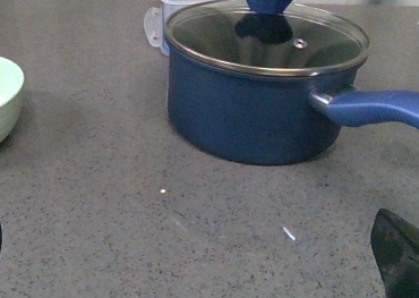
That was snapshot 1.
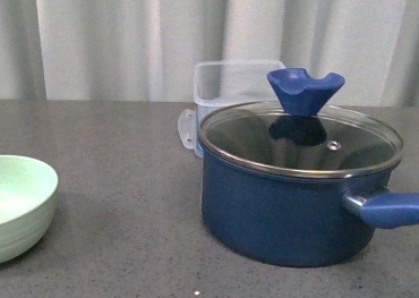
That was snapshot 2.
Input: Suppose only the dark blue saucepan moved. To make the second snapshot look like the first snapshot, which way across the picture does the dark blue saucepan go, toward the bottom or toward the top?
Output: Toward the top
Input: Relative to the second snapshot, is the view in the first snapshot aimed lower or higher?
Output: Lower
